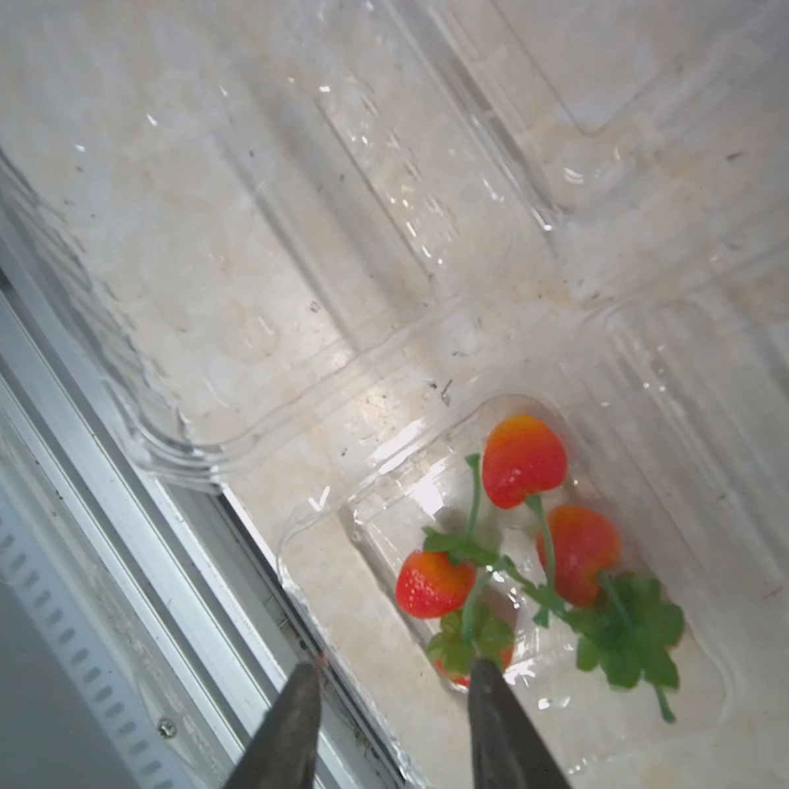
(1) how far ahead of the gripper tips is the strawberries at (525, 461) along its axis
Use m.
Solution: Roughly 0.041 m ahead of the tips.
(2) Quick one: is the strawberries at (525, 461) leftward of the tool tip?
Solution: No
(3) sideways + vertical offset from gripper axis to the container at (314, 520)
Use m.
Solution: You'd move 0.033 m left and 0.022 m down.
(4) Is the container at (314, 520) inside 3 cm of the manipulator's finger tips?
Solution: No
